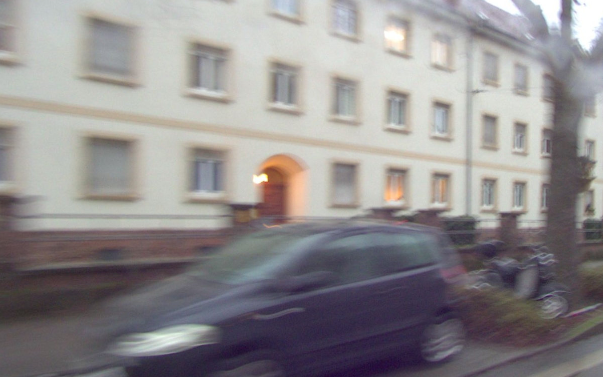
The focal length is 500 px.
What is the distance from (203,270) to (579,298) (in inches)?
244

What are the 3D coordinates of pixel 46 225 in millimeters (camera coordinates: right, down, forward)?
(-6228, 906, 12982)

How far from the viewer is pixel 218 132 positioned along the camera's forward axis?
15590 millimetres

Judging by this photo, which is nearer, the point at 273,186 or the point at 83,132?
the point at 83,132

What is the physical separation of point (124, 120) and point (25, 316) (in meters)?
7.79

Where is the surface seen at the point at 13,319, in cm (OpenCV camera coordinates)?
(-385, 171, 707)

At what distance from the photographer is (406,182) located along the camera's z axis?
20.2 meters

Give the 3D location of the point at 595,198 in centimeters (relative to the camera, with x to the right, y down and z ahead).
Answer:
(1856, 58, 2970)

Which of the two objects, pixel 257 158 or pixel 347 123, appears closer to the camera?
pixel 257 158

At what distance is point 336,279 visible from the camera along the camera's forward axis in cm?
486

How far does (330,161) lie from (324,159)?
0.23m

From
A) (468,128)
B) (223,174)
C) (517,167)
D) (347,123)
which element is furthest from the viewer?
(517,167)

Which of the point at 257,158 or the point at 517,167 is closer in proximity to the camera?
the point at 257,158

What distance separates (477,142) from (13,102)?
18116 millimetres

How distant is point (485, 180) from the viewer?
76.6ft

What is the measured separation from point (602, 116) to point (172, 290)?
33.3 metres

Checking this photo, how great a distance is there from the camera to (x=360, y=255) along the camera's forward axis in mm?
4902

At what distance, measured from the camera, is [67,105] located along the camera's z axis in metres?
13.4

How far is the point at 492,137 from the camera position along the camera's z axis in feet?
78.0

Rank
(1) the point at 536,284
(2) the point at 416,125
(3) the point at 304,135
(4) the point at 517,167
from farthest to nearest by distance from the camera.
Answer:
(4) the point at 517,167 > (2) the point at 416,125 > (3) the point at 304,135 > (1) the point at 536,284

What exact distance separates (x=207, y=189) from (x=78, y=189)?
11.6ft

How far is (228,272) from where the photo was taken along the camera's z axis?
5.12 m

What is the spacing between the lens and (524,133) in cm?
2535
